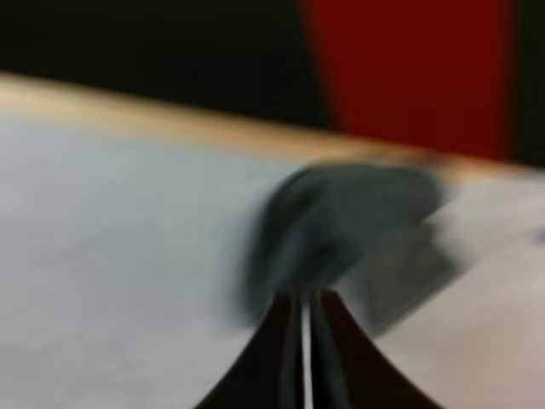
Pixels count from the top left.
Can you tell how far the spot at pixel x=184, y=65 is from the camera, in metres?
Roughly 0.694 m.
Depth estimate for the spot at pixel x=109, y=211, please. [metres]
Somewhere near 0.535 m.
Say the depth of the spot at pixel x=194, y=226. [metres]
It's about 0.527 m away.
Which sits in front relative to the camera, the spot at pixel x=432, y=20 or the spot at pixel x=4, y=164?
The spot at pixel x=4, y=164 is nearer the lens.
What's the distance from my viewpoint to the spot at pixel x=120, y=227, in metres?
Its depth is about 0.525 m.
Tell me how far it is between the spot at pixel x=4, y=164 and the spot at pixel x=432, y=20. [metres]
Roughly 0.534 m in a straight line.
